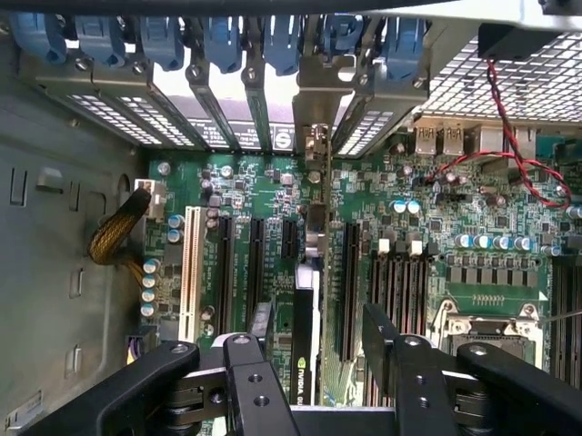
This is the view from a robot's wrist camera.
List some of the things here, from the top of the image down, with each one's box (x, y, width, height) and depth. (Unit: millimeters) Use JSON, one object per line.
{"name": "blue plastic clip", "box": [9, 13, 57, 51], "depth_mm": 116}
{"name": "blue plastic clip", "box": [324, 14, 40, 47], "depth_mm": 121}
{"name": "blue plastic clip", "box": [263, 15, 37, 61], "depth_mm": 119}
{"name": "blue plastic clip", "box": [140, 16, 45, 55], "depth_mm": 117}
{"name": "blue plastic clip", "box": [75, 16, 50, 51], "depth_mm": 116}
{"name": "blue plastic clip", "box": [204, 16, 38, 58], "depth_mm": 118}
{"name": "blue plastic clip", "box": [381, 17, 45, 64], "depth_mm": 118}
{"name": "green computer motherboard", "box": [143, 151, 431, 255], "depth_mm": 239}

